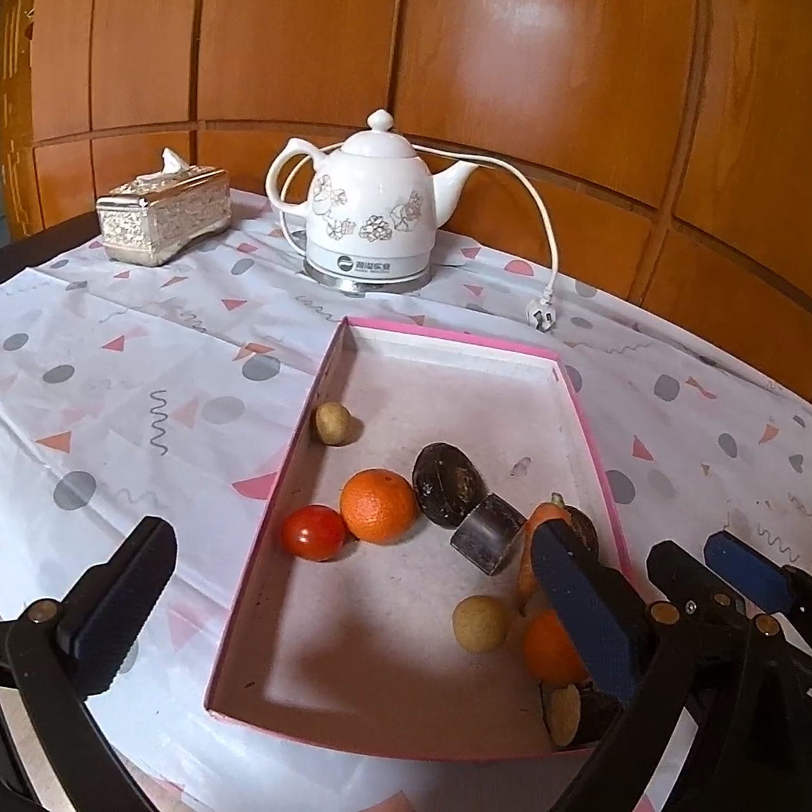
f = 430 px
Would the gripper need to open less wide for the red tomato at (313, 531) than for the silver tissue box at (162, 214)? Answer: yes
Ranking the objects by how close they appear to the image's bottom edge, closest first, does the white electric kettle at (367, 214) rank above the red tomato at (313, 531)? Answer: no
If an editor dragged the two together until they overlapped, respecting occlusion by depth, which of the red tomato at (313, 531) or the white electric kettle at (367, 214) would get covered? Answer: the white electric kettle
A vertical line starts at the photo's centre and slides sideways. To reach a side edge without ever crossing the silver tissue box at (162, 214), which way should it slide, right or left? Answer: right
